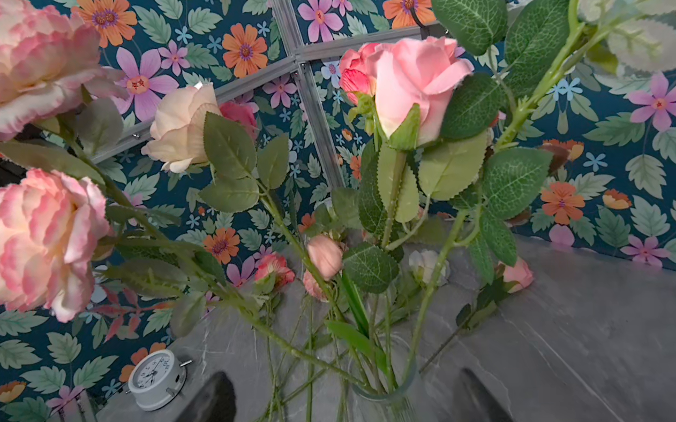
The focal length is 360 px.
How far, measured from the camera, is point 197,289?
0.232 metres

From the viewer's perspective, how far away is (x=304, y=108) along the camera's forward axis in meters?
0.977

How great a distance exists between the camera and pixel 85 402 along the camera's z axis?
0.709 meters

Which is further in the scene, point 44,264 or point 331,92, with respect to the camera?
point 331,92

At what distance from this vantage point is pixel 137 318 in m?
0.783

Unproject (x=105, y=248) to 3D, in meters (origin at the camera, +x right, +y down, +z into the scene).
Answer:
(-0.126, 0.019, 0.193)

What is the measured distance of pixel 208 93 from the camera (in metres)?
0.316

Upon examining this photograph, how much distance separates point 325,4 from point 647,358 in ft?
2.617

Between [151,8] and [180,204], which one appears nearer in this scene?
[151,8]

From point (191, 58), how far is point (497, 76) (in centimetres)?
71.1

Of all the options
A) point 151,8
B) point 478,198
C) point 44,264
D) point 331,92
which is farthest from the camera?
point 331,92

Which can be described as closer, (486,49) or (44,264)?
(44,264)

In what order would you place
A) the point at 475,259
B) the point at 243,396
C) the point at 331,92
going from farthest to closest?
the point at 331,92, the point at 243,396, the point at 475,259

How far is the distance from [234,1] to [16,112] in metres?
0.777

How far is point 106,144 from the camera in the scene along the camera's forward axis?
17.4 centimetres

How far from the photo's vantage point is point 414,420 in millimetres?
369

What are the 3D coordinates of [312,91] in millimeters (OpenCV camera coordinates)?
(-67, -304, 949)

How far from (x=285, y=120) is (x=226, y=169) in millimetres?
665

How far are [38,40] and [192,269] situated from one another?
0.462 ft

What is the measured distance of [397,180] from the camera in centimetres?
22.6

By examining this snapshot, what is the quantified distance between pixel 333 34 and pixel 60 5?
0.519 m

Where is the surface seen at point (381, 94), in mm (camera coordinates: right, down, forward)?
(24, -59, 191)

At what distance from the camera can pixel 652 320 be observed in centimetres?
52.7
